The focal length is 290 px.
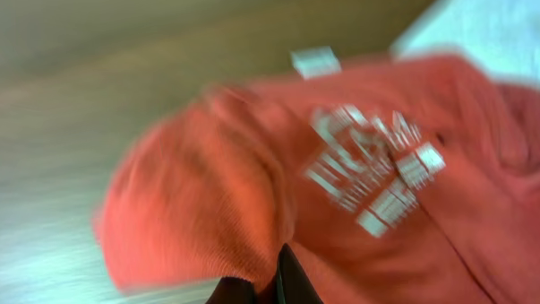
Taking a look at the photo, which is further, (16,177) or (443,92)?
(16,177)

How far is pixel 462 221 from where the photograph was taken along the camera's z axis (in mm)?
187

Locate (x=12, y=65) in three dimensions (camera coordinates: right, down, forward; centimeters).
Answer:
(-22.9, -7.7, 25.5)

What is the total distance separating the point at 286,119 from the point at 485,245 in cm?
15.1

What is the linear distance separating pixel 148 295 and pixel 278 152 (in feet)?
0.457

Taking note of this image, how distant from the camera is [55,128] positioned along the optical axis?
246 mm

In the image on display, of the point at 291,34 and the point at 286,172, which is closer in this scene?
the point at 286,172

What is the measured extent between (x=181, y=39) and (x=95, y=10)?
77 mm

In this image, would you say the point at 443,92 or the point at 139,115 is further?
the point at 139,115

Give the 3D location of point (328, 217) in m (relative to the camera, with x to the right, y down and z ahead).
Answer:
(0.039, 0.043, 0.194)

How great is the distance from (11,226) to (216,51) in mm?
217

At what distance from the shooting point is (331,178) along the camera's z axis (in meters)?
0.200

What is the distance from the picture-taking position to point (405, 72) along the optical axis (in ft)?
0.697

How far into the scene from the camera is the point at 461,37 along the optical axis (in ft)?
0.701

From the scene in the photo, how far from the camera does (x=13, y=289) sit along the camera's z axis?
0.217 metres

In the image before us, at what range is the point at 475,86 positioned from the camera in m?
0.201

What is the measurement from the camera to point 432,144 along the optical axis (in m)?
0.198
